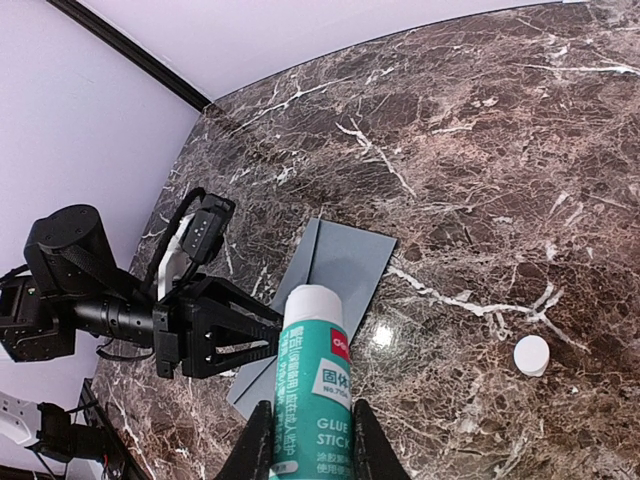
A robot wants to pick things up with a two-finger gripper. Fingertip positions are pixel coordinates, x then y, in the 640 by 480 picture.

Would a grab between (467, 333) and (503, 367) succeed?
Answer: No

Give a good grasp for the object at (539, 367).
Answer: [[501, 364], [563, 348]]

